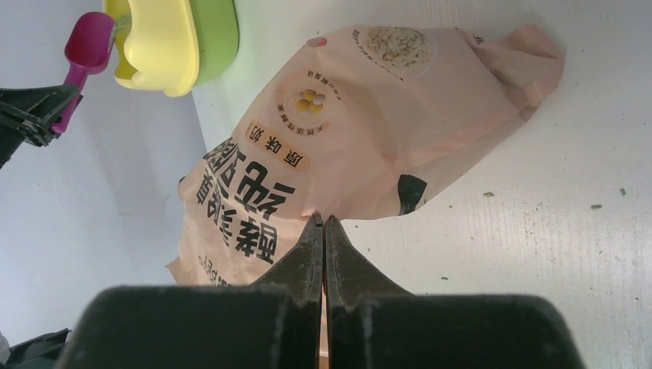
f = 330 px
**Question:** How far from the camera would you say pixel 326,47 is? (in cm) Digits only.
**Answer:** 17.2

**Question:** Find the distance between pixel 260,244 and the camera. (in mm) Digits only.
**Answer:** 164

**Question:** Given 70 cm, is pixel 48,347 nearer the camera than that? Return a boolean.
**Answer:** True

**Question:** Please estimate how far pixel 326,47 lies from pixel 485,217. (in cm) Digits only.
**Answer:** 17.3

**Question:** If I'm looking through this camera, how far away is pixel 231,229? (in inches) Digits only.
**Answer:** 7.0

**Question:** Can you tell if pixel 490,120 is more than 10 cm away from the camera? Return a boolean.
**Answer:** True

